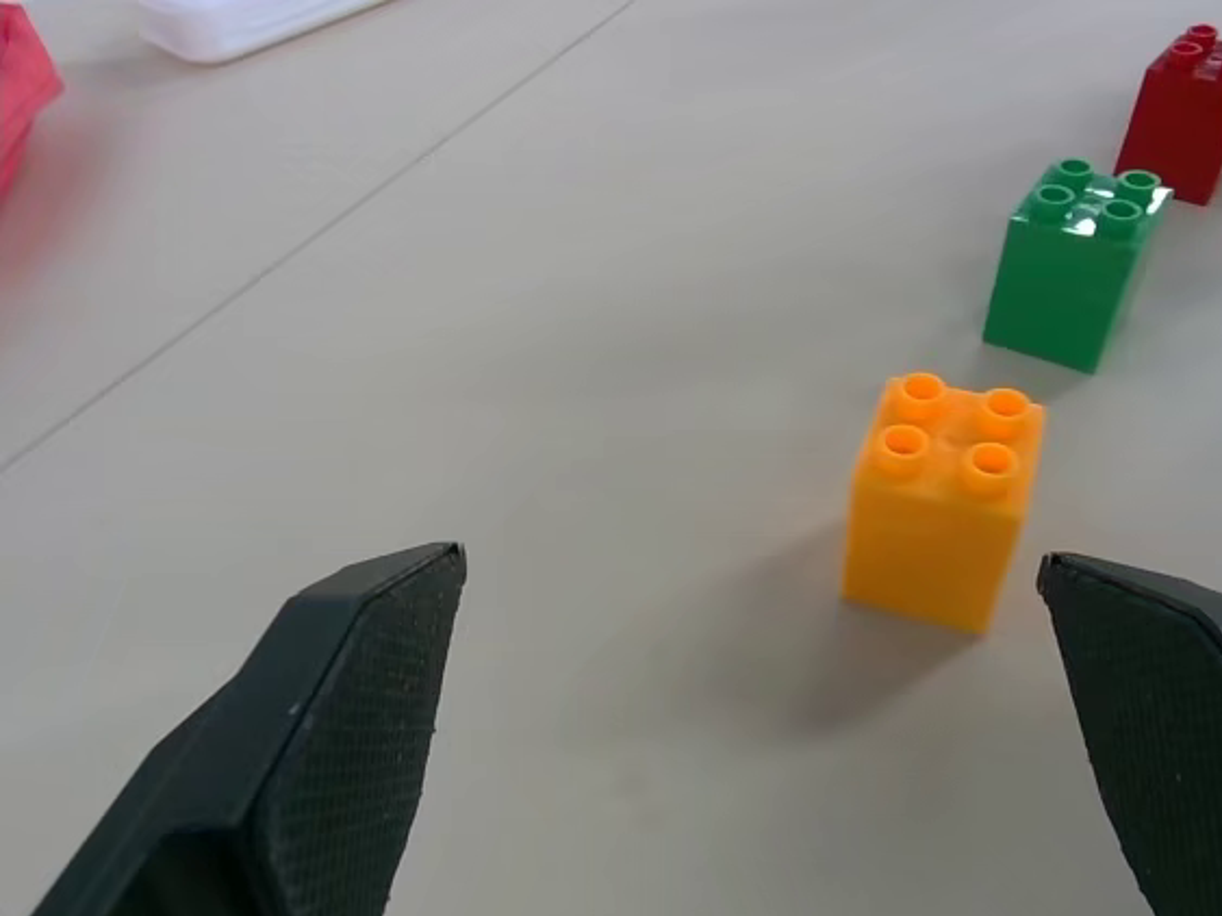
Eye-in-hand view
> If someone dragged the orange-yellow cube at x=947, y=456 to the red cube at x=1207, y=85, would that drag bring the object closer to the camera or farther from it?
farther
> Toward the red cube at x=1207, y=85 in the image: is the orange-yellow cube at x=947, y=456 moved up or down?
up
> Find the orange-yellow cube at x=947, y=456 in the image. Is the red cube at x=1207, y=85 to the right or left of it?
right
> Would the robot find the orange-yellow cube at x=947, y=456 narrow enough for its fingers, which open to 7.2 cm? Write 1 for yes and 0 for no.
1
